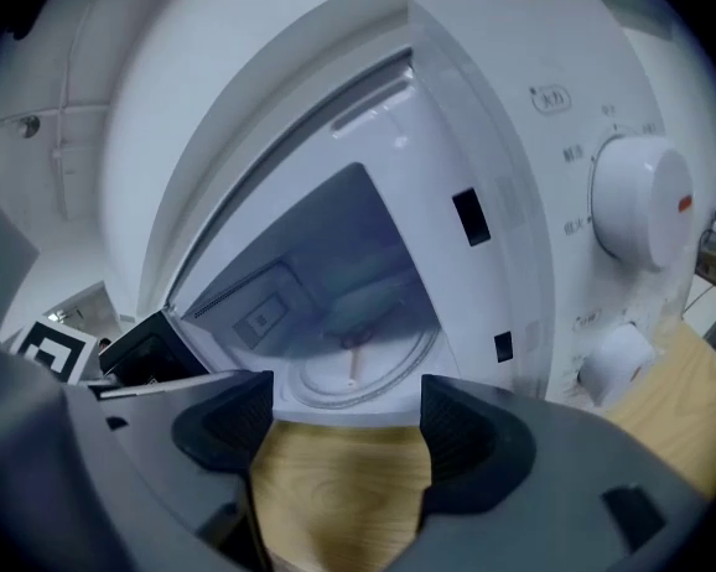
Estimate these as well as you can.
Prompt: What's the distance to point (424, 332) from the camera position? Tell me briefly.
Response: Looks like 219 millimeters.

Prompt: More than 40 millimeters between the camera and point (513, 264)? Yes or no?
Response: yes

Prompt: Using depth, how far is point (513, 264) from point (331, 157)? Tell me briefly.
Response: Estimated: 90 millimeters.

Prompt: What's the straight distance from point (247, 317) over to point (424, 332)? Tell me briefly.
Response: approx 298 millimeters

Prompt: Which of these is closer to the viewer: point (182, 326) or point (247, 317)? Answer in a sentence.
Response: That's point (182, 326).

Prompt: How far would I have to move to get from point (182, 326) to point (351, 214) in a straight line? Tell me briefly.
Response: Around 330 millimeters, point to point.

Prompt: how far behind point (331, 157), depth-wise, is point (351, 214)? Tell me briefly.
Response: Something like 273 millimeters.

